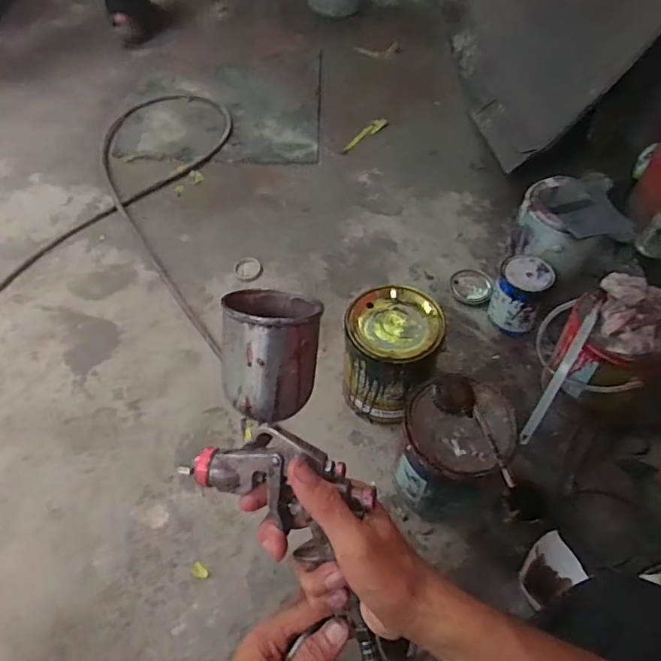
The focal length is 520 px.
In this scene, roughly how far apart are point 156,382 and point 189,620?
42.4cm

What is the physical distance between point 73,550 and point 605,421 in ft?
3.00

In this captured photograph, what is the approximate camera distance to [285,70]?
171.9 centimetres

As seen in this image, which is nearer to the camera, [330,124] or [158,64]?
[330,124]

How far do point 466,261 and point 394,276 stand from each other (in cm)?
17.0

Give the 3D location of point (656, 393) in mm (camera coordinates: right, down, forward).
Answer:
(560, 108, 902)

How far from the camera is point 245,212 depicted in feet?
4.34

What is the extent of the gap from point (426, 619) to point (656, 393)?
2.452ft

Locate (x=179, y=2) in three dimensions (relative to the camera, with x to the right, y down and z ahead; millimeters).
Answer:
(-567, -1229, 1966)

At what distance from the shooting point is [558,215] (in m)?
1.04

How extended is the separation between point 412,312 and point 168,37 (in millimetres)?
1567

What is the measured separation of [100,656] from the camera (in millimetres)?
757

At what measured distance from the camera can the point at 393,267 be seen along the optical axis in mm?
1219

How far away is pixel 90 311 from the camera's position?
3.654 ft

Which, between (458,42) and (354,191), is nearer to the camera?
(354,191)

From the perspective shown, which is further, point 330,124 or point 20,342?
point 330,124

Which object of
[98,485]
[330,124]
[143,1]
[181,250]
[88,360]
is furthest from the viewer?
[143,1]

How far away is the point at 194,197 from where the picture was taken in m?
1.35

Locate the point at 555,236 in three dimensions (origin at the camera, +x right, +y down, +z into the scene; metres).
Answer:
(0.438, -0.182, 1.022)

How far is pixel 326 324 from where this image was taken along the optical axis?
1.12m

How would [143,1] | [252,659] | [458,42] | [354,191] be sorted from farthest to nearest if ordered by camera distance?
1. [458,42]
2. [143,1]
3. [354,191]
4. [252,659]

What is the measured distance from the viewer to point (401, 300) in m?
0.89

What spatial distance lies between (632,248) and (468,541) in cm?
74.4
